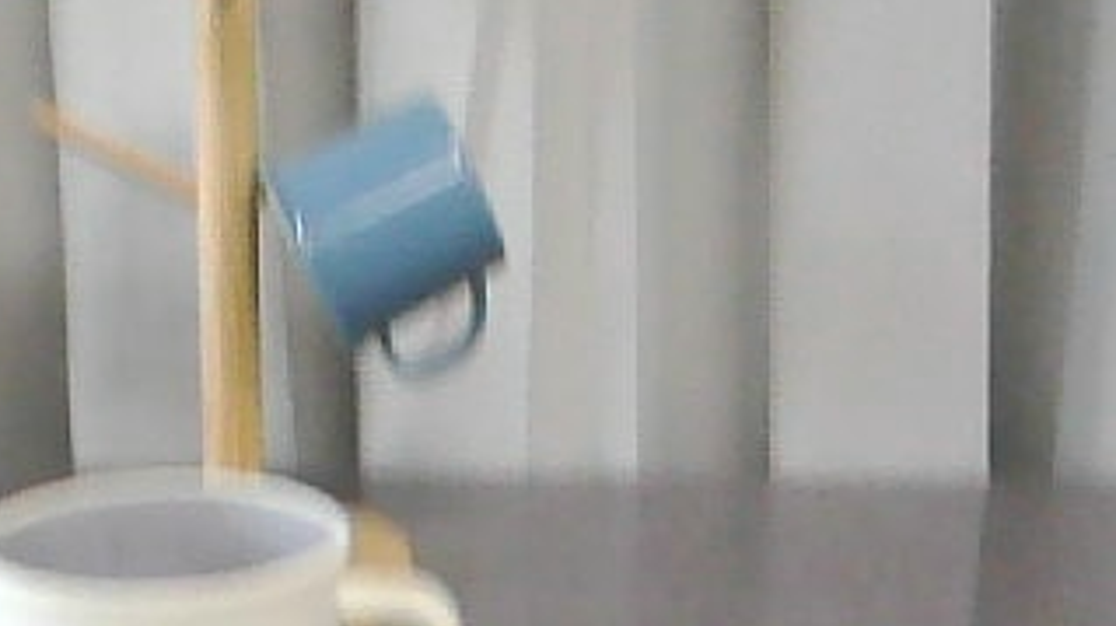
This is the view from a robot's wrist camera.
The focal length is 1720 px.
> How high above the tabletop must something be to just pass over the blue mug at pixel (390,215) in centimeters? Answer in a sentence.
Its top is 16.4 cm up.
